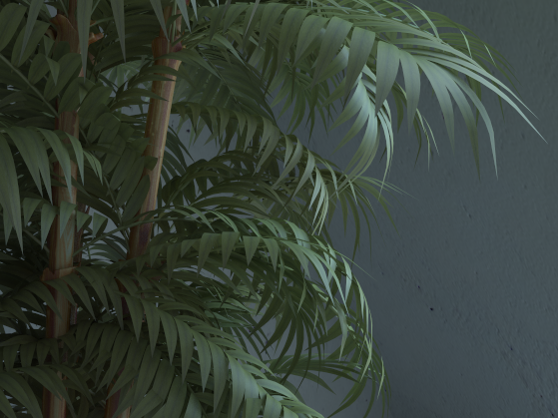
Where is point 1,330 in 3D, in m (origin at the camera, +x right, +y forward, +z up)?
(-0.38, 1.24, -0.17)

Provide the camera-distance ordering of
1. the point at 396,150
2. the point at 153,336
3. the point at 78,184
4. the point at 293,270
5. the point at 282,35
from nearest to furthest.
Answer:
1. the point at 282,35
2. the point at 153,336
3. the point at 78,184
4. the point at 293,270
5. the point at 396,150

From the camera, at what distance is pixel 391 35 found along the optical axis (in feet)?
3.90

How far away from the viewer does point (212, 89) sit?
1240mm

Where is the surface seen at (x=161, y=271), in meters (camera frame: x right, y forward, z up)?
(-0.13, 0.97, -0.07)

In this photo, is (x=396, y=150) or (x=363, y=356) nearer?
(x=363, y=356)

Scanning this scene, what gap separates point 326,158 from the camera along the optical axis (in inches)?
87.9

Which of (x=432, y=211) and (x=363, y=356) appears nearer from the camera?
(x=363, y=356)

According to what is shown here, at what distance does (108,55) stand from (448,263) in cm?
128

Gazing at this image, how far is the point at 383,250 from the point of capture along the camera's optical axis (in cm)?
229

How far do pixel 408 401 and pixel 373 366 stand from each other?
5.31 feet

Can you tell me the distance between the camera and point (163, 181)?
226 cm

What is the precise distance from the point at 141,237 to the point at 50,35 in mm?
232

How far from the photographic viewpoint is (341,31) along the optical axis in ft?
2.23

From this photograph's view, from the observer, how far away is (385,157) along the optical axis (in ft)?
6.77

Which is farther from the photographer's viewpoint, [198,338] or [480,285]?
[480,285]

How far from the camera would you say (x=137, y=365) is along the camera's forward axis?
85cm

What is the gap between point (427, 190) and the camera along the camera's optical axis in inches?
79.6

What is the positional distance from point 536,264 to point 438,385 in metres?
0.70

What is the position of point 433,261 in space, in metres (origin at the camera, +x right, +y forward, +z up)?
(0.38, 2.17, -0.13)

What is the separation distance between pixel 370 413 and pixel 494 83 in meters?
1.76

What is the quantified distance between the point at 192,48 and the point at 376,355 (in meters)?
0.44

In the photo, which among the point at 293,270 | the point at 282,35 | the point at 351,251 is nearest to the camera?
the point at 282,35
